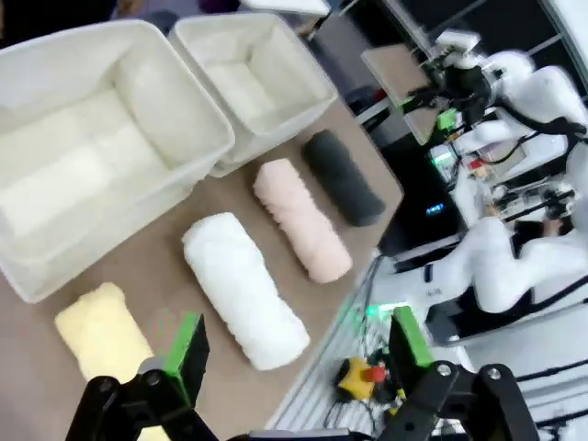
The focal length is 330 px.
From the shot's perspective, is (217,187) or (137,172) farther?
(217,187)

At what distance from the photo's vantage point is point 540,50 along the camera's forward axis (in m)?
2.560

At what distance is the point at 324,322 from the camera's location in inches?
21.67

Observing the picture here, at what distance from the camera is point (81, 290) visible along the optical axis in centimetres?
31.2

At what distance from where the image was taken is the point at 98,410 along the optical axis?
0.075m

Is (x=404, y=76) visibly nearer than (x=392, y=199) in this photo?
No

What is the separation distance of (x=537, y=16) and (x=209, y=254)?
160.57 inches

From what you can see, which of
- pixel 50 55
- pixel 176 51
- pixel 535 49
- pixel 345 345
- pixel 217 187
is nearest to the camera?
pixel 50 55

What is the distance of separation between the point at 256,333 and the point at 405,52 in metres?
2.468

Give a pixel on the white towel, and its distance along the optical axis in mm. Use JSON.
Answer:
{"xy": [245, 289], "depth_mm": 385}

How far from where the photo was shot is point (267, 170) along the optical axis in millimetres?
504

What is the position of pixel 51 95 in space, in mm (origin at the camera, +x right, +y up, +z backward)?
(-299, 162, -314)

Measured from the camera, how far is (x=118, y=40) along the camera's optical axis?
33.3cm

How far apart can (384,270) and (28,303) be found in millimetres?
897

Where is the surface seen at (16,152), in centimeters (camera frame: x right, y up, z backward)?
(-33.0, 8.7, -29.2)

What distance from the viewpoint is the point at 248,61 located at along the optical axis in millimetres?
643

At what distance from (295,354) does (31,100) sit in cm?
45.4

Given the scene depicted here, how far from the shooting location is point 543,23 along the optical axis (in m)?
2.357
